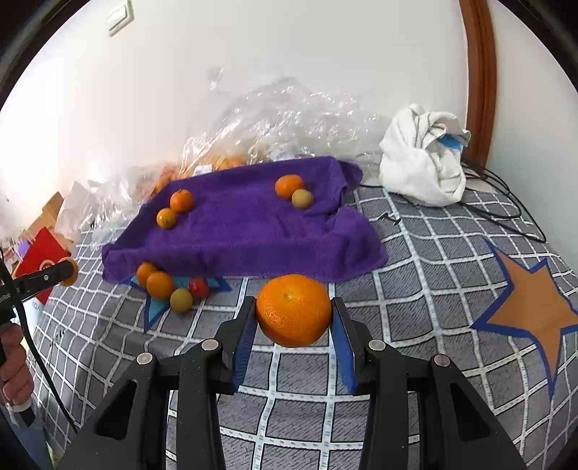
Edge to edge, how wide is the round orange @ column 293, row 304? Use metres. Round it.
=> Roughly 0.04m
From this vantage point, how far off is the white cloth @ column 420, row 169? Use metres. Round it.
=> Roughly 0.23m
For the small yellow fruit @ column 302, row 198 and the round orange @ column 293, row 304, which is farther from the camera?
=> The small yellow fruit
